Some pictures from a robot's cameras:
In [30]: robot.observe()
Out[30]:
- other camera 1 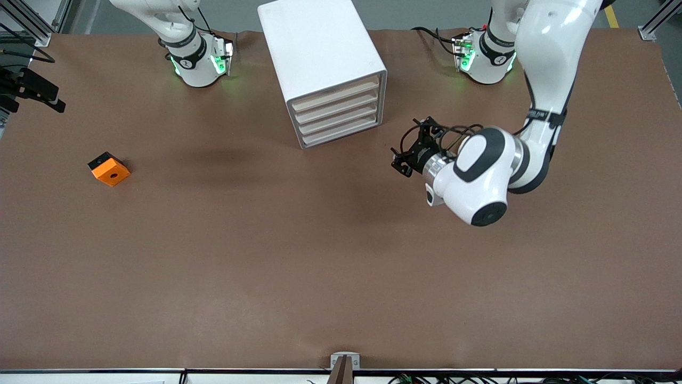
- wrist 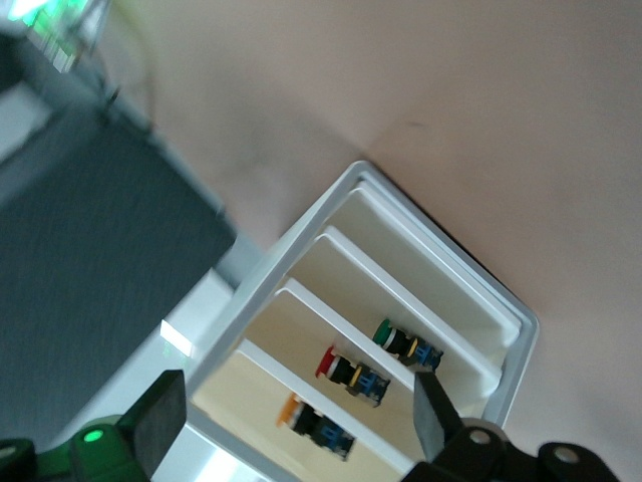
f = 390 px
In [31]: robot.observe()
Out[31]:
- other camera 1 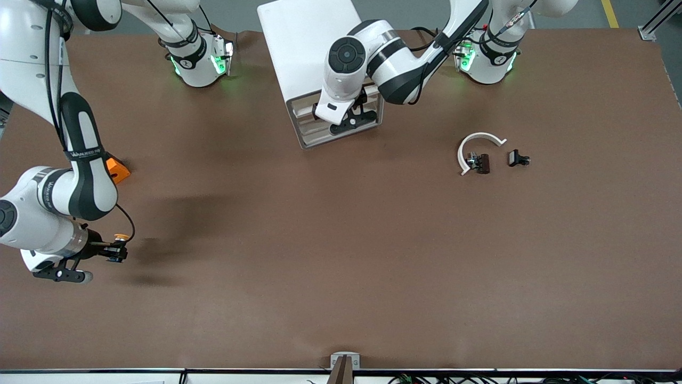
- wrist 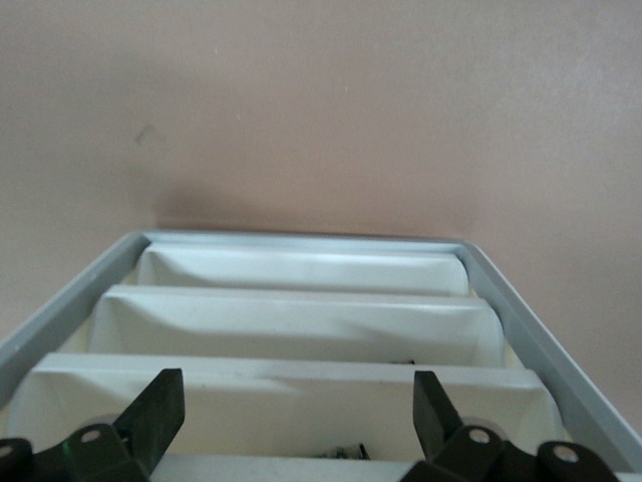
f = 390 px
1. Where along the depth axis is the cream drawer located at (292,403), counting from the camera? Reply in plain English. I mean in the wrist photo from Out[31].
Maybe 7.7 inches.
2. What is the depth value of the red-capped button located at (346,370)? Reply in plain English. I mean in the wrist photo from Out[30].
Its depth is about 17.0 inches.
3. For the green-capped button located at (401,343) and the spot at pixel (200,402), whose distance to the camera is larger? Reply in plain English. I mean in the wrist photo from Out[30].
The green-capped button located at (401,343) sits farther back.
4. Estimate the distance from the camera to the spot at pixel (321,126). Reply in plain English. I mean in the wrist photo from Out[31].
It's about 11.4 inches away.
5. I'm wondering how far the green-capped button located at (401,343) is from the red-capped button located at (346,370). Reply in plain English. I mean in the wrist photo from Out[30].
They're about 3.0 inches apart.
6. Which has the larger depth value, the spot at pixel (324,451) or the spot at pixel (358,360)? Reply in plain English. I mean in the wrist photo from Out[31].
It's the spot at pixel (358,360).
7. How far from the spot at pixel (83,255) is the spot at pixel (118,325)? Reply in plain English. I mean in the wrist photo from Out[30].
About 19.0 inches apart.
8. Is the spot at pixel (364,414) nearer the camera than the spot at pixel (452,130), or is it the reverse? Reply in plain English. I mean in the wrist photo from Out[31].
The spot at pixel (364,414).
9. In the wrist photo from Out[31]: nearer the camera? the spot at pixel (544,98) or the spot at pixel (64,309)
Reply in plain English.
The spot at pixel (64,309).
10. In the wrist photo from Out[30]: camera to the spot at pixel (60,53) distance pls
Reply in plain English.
Around 21.5 inches.
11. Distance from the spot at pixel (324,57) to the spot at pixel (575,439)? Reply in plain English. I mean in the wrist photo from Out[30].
Looks like 27.2 inches.
